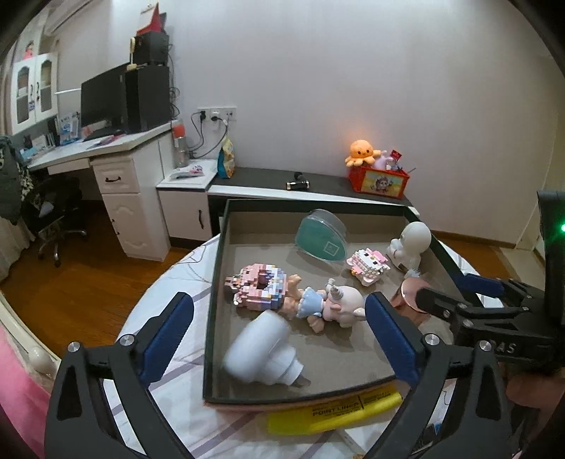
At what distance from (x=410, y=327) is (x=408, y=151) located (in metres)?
1.50

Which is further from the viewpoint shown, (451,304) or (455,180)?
(455,180)

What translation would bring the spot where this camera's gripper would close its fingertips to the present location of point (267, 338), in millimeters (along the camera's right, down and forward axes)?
(-6, 38, 7)

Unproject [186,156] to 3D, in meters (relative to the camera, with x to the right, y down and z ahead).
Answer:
(-0.556, -0.464, 1.198)

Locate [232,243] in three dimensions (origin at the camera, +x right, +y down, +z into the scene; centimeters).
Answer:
(-5.9, 1.4, 28.4)

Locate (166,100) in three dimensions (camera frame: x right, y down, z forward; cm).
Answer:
(-63.9, -76.4, 97.4)

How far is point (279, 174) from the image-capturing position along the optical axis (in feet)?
4.15

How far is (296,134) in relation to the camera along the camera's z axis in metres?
1.20

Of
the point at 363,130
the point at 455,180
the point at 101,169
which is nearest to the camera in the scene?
the point at 101,169

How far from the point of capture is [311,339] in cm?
18.7

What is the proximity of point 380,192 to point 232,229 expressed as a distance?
1.11m

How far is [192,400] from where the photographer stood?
0.13m

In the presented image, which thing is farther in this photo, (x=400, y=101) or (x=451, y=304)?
(x=400, y=101)

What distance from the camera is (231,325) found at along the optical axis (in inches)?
7.62

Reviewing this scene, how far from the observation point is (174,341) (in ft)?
0.27

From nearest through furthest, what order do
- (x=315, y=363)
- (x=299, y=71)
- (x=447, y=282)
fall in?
(x=315, y=363) < (x=447, y=282) < (x=299, y=71)

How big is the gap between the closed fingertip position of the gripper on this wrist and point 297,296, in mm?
69

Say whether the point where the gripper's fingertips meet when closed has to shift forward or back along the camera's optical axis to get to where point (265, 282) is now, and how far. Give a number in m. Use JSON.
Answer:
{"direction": "forward", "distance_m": 0.083}

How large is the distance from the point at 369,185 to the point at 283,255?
3.406ft

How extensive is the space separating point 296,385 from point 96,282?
138.4 centimetres

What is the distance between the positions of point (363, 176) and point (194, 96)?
110.1cm

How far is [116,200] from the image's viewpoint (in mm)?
898

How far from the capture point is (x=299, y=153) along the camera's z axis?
1.27 metres

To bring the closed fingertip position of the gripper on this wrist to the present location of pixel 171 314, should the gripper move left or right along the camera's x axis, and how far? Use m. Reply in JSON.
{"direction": "left", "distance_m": 0.047}

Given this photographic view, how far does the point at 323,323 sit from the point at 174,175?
1.16m

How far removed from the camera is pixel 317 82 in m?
1.00

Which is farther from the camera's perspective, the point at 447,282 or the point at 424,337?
the point at 447,282
